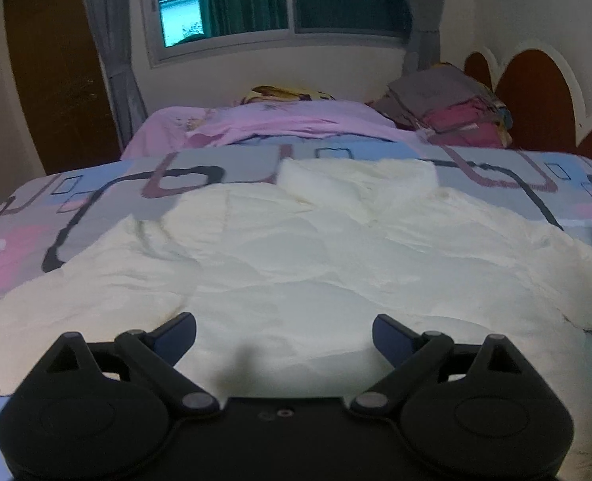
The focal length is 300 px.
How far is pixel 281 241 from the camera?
31.4 cm

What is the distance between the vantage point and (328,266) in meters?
0.29

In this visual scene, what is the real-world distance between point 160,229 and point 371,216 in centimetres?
25.1

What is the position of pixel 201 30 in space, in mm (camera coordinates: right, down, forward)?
(-555, -1273, 1381)

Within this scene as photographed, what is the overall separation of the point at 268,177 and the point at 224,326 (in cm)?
27.7

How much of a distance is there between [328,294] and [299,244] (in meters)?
0.07

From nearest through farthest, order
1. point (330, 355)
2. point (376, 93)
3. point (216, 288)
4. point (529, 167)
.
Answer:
point (330, 355) → point (216, 288) → point (529, 167) → point (376, 93)

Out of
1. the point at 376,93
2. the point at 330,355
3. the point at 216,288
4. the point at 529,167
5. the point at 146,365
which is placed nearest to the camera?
the point at 146,365

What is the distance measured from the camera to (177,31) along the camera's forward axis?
1359 millimetres

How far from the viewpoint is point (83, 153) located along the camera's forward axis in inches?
64.66

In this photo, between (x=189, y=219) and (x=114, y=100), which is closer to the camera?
(x=189, y=219)

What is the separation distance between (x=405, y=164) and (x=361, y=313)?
0.23m

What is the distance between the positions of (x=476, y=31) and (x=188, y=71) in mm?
1853

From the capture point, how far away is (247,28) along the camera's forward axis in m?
1.41

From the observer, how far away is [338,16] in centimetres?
138.0

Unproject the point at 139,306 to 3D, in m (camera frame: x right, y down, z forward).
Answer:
(-0.144, 0.061, 0.241)

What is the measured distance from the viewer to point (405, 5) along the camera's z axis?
1.30 metres

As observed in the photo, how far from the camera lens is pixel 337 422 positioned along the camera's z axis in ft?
0.17

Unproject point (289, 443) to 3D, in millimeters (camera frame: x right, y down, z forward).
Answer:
(-1, 39, 47)

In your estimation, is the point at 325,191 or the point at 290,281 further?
the point at 325,191

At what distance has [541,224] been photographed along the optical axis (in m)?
0.32

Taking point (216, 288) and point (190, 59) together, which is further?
point (190, 59)

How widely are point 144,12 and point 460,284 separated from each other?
200.0 centimetres
